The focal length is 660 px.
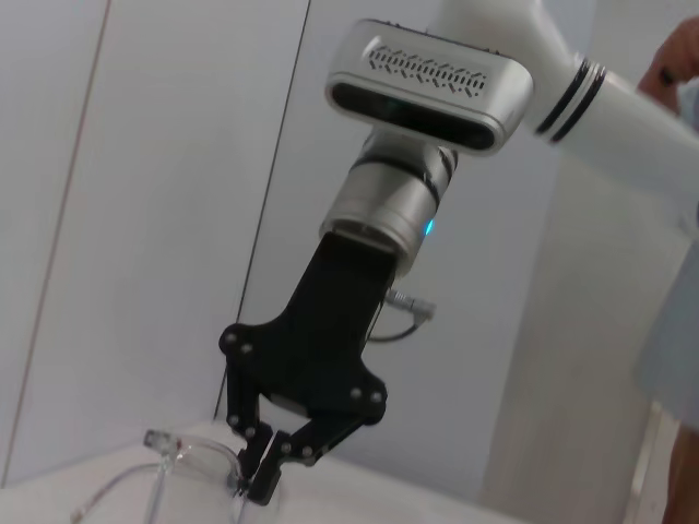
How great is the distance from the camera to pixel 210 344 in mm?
872

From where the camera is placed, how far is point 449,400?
0.893 m

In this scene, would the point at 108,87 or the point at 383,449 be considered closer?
the point at 108,87

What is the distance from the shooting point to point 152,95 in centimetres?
65.4

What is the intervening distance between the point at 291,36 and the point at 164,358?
45.7cm

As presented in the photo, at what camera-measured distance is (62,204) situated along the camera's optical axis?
0.571 m

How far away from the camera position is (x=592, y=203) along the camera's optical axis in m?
1.686

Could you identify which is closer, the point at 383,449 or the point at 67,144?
the point at 67,144

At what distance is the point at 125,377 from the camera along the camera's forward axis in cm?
70.7

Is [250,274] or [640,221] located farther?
[640,221]

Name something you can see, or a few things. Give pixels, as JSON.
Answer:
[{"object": "glasses", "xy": [176, 463]}]

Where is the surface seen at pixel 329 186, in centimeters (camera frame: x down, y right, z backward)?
(-11.0, -1.8, -92.3)

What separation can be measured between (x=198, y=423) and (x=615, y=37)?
144.9 cm

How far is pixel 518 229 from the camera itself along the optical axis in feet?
2.926

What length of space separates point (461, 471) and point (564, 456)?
35.74 inches

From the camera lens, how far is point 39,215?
549 millimetres

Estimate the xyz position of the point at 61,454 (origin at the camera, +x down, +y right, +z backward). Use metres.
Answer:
(0.180, -0.266, -0.637)

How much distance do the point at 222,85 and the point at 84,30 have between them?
230mm
